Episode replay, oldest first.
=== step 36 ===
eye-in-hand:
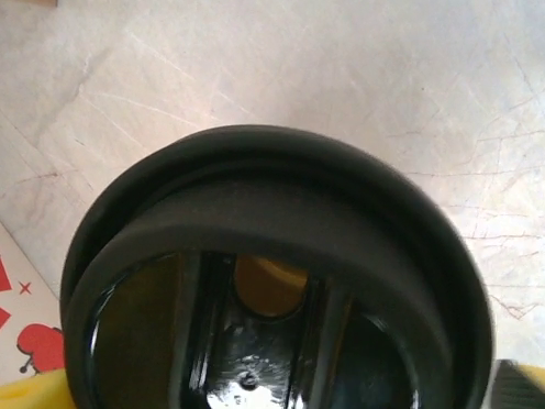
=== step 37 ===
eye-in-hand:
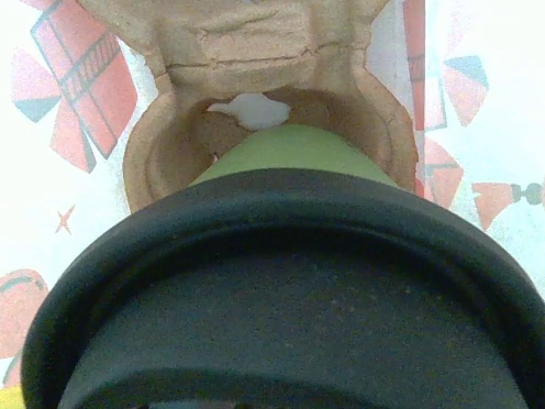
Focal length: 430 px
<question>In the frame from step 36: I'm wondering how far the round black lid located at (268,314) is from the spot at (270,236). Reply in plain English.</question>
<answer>Straight-line distance, the spot at (270,236) to the round black lid located at (268,314): 2.5 cm.</answer>
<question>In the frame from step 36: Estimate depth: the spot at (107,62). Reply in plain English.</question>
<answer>The distance from the camera to the spot at (107,62) comes out to 19.5 cm.</answer>
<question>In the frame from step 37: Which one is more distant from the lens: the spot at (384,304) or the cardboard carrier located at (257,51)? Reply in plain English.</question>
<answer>Checking the spot at (384,304) against the cardboard carrier located at (257,51), the farther from the camera turns out to be the cardboard carrier located at (257,51).</answer>
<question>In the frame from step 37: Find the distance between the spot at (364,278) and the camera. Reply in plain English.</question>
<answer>Measured from the camera, the spot at (364,278) is 6.2 cm away.</answer>
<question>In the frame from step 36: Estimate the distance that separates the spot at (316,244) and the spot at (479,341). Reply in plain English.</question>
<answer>distance from the spot at (316,244) to the spot at (479,341) is roughly 4.3 cm</answer>
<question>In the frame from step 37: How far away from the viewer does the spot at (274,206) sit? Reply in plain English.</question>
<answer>The range from the camera to the spot at (274,206) is 6.3 cm.</answer>
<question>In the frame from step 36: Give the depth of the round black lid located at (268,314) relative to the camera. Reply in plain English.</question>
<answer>Looking through the camera, the round black lid located at (268,314) is about 8.2 cm away.</answer>
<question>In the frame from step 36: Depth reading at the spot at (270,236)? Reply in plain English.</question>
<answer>Looking through the camera, the spot at (270,236) is about 6.3 cm away.</answer>
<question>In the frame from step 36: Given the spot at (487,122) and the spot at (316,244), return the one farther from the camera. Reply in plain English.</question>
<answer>Between the spot at (487,122) and the spot at (316,244), the one lying at greater depth is the spot at (487,122).</answer>
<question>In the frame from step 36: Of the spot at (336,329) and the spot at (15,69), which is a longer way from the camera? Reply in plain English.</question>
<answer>Measured from the camera, the farther of the spot at (336,329) and the spot at (15,69) is the spot at (15,69).</answer>
